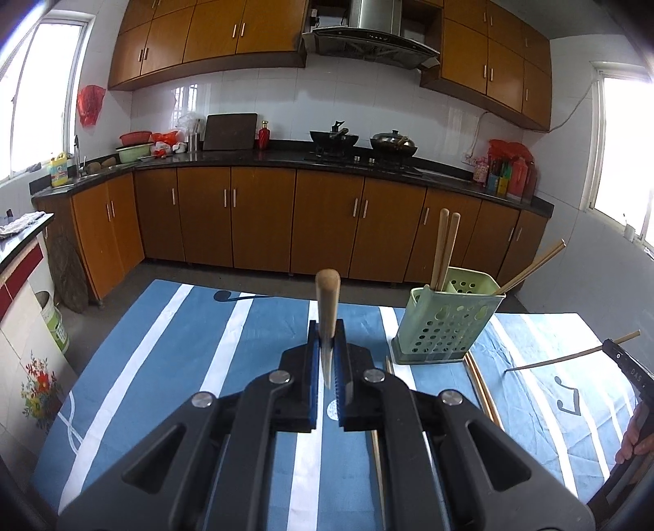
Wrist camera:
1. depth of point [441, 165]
177 cm
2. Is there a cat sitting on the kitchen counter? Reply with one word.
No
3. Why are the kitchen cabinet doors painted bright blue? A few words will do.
They're brown, not blue
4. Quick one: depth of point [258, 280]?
161 cm
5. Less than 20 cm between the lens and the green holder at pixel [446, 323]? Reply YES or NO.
NO
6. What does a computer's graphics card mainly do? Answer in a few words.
Renders images for the display
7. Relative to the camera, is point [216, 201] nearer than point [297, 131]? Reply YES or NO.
YES
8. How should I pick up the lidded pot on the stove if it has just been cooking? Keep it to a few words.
Use oven mitts on its handles
